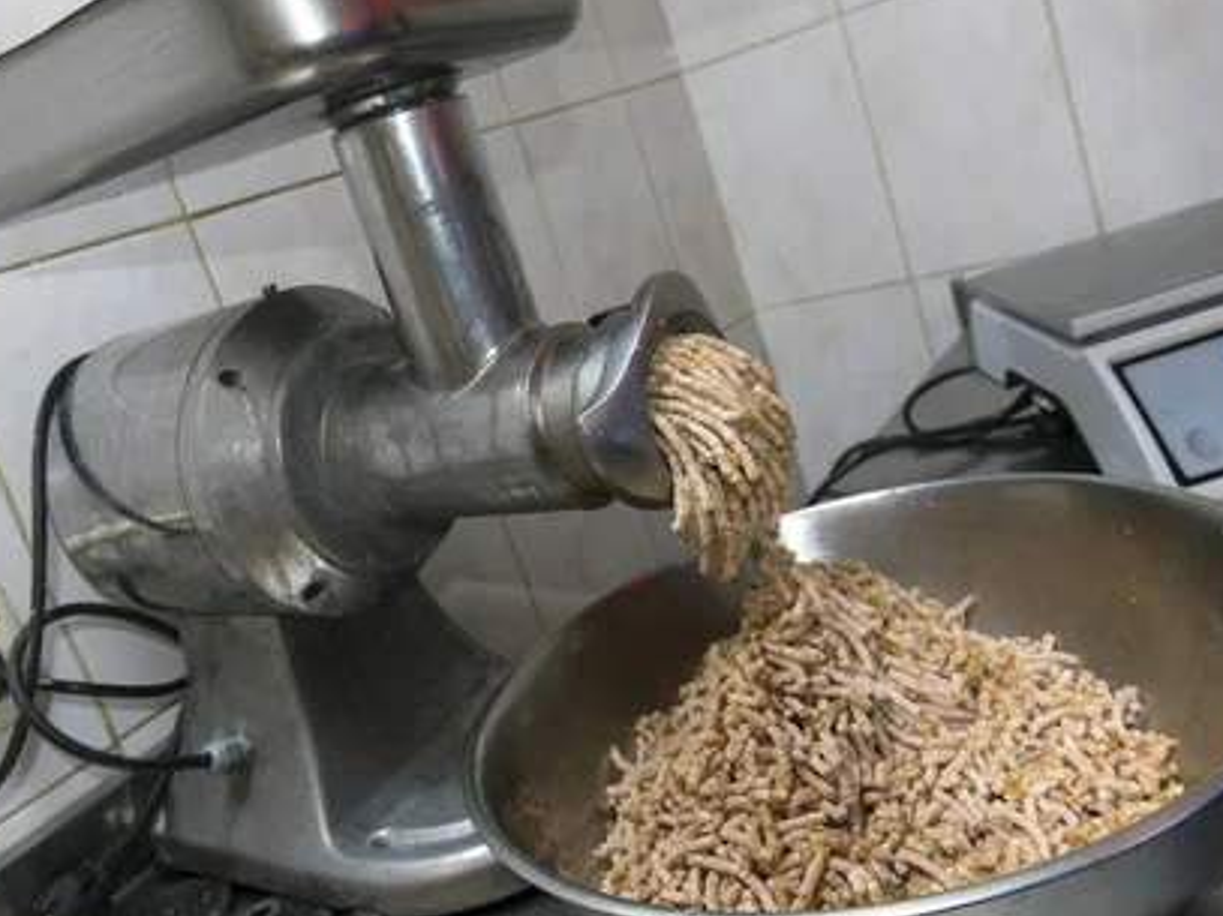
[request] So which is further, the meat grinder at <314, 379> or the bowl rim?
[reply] meat grinder
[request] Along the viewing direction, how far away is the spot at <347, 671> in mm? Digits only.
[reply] 774
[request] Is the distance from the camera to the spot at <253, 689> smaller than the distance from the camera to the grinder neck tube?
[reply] Nope.
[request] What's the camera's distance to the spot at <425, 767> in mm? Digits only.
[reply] 763
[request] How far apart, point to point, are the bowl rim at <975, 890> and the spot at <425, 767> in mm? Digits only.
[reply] 361
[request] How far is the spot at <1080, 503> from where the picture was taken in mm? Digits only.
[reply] 692
